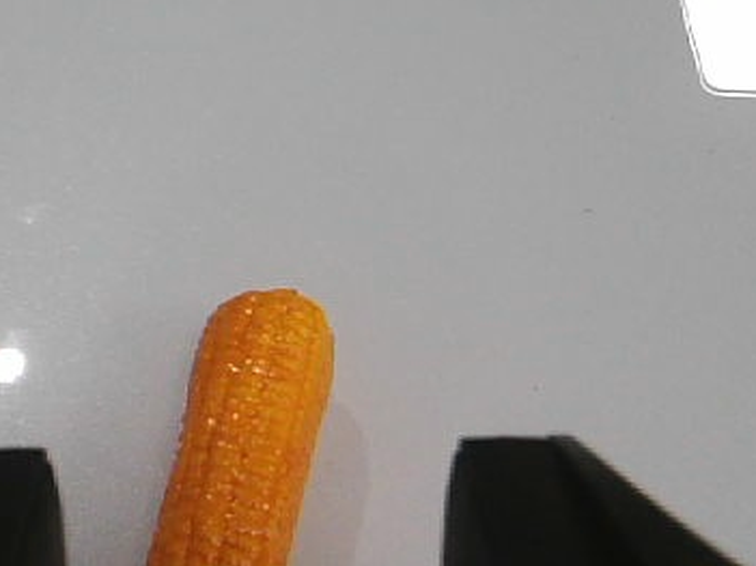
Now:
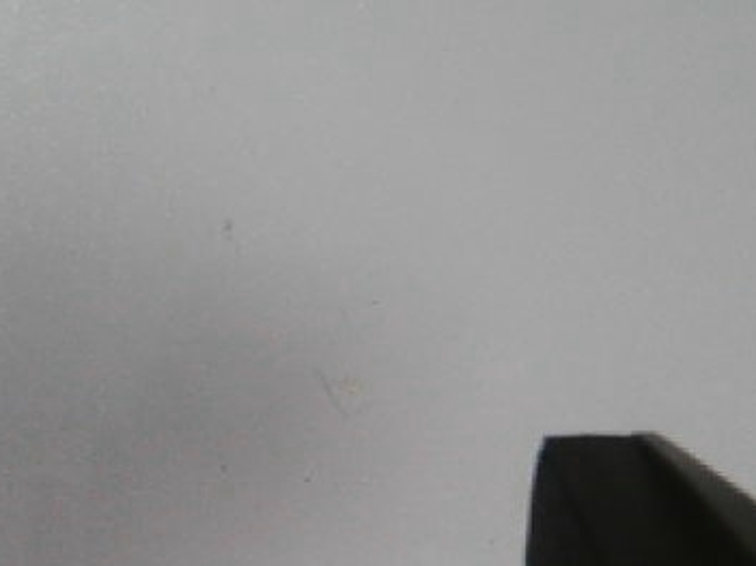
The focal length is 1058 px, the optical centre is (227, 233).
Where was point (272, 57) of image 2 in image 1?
[399, 441]
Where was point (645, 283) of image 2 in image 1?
out of view
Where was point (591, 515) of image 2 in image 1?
on the gripper
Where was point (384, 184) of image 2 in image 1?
out of view
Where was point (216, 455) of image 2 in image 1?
out of view
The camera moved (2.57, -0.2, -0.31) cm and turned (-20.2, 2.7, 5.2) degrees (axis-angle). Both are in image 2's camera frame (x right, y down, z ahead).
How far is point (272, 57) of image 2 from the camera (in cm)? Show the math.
In image 1: (399, 441)
Lens distortion: small
Without the rotation = (399, 441) rotated by (20.2, -2.7, -5.2) degrees = (348, 50)
Shift in x = 348 - 272 = 76 px
Pixels from centre = 348 - 227 = 121 px
Depth = (focal length * move right - pixels from centre * move ahead) / shift = (1058 * 2.57 - 121 * (-0.31)) / 76 = (2719.06 - (-37.51)) / 76 = 2756.57 / 76 = 36.3 cm
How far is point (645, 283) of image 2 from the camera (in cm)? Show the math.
In image 1: out of view, so can't triangulate
Depth by eye: about 33.7 cm
